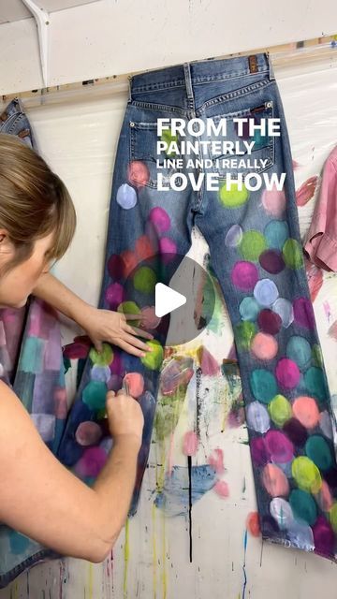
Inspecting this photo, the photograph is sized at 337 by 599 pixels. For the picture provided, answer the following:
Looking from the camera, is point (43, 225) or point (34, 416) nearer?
point (43, 225)

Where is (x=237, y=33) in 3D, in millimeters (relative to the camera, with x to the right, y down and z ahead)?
(191, -740, 1449)

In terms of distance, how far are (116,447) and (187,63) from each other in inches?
40.5

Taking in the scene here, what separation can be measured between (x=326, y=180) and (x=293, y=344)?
408 mm

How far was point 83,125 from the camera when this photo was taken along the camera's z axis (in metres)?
1.57

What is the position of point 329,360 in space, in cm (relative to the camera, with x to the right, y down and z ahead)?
(40, 15, 129)

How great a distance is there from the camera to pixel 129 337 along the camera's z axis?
4.58 ft

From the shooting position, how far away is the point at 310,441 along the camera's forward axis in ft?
4.13

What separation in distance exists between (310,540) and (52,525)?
78 cm

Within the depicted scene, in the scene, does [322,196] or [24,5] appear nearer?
[322,196]

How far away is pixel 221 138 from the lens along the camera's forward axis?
1396 millimetres

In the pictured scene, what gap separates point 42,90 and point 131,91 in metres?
0.29

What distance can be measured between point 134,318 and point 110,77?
683 mm

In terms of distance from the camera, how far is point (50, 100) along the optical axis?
1.54 m

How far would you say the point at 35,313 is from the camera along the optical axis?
1468mm

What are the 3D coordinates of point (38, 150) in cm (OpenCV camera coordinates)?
(-40, -46, 161)

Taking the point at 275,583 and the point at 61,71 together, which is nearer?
the point at 275,583

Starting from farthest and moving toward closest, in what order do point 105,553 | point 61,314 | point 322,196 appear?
point 61,314 > point 322,196 > point 105,553

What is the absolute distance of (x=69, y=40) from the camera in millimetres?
1661

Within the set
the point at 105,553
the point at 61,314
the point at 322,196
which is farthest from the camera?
the point at 61,314

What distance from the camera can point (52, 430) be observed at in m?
1.43

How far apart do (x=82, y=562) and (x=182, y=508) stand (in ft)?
1.16

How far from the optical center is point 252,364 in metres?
1.34
